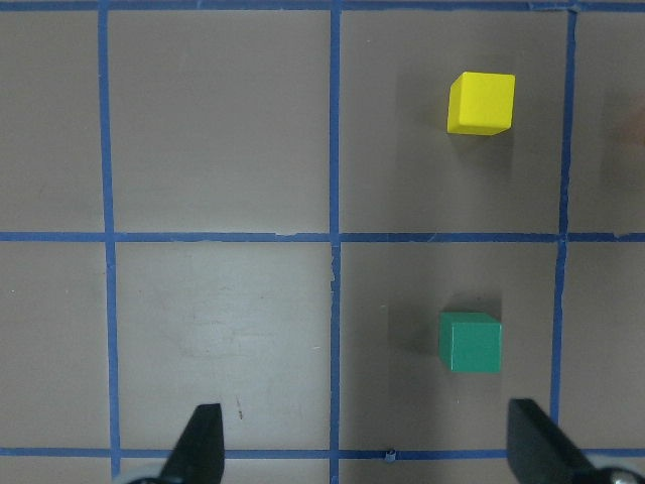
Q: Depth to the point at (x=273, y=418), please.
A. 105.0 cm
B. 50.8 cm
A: B
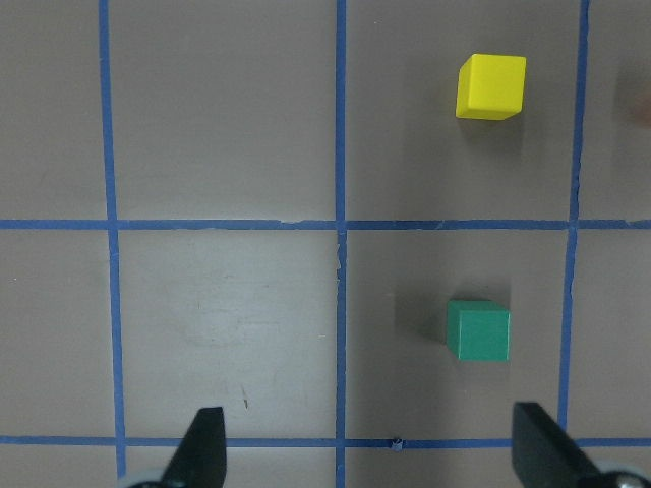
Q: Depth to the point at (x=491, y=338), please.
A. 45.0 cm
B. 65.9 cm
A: A
